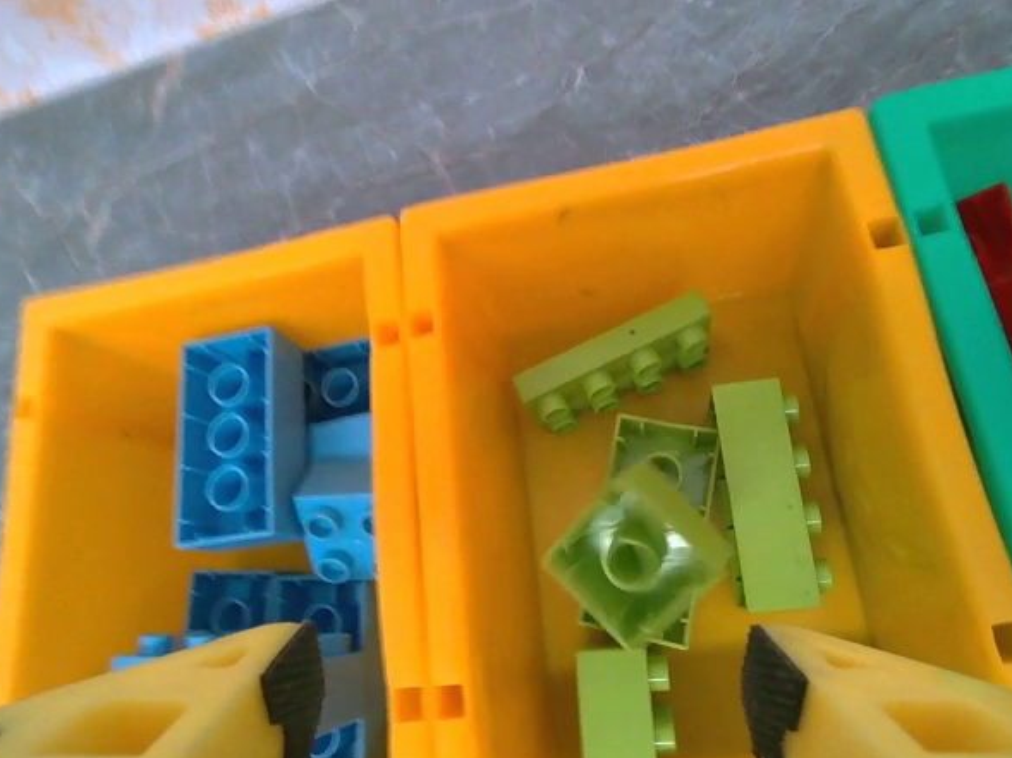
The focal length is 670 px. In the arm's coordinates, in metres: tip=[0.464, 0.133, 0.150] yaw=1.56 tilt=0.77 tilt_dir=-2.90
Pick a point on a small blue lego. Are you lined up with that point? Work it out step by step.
Small blue lego: pixel (243, 409)
Spot straight below the gripper: (609, 631)
Error right in the picture ≈ -0.109 m
Error up in the picture ≈ 0.064 m
Picture right, in the arm's axes = (cos(yaw), sin(yaw)) = (cos(1.56), sin(1.56)) = (0.011, 1.000)
Picture up, in the arm's axes = (-sin(yaw), cos(yaw)) = (-1.000, 0.011)
Move = error right * picture right + error up * picture up = -0.109 * (0.011, 1.000) + 0.064 * (-1.000, 0.011) = (-0.065, -0.108) m
Target = tip + move = (0.464, 0.133) + (-0.065, -0.108) = (0.399, 0.025) m
Distance to move = sqrt((-0.065)^2 + (-0.108)^2) = 0.126 m
Lined up (within 0.02 m)? 0.126 >= 0.02, so no
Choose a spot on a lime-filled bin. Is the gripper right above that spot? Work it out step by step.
Lime-filled bin: pixel (774, 220)
Spot straight below the gripper: (609, 631)
Error right in the picture ≈ 0.050 m
Error up in the picture ≈ 0.108 m
Picture right, in the arm's axes = (cos(yaw), sin(yaw)) = (cos(1.56), sin(1.56)) = (0.011, 1.000)
Picture up, in the arm's axes = (-sin(yaw), cos(yaw)) = (-1.000, 0.011)
Move = error right * picture right + error up * picture up = 0.050 * (0.011, 1.000) + 0.108 * (-1.000, 0.011) = (-0.107, 0.051) m
Target = tip + move = (0.464, 0.133) + (-0.107, 0.051) = (0.357, 0.184) m
Distance to move = sqrt((-0.107)^2 + 0.051^2) = 0.119 m
Lined up (within 0.02 m)? 0.119 >= 0.02, so no
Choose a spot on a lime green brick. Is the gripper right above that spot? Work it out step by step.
Lime green brick: pixel (633, 356)
Spot straight below the gripper: (609, 631)
Error right in the picture ≈ 0.007 m
Error up in the picture ≈ 0.079 m
Picture right, in the arm's axes = (cos(yaw), sin(yaw)) = (cos(1.56), sin(1.56)) = (0.011, 1.000)
Picture up, in the arm's axes = (-sin(yaw), cos(yaw)) = (-1.000, 0.011)
Move = error right * picture right + error up * picture up = 0.007 * (0.011, 1.000) + 0.079 * (-1.000, 0.011) = (-0.079, 0.008) m
Target = tip + move = (0.464, 0.133) + (-0.079, 0.008) = (0.385, 0.141) m
Distance to move = sqrt((-0.079)^2 + 0.008^2) = 0.079 m
Lined up (within 0.02 m)? 0.079 >= 0.02, so no
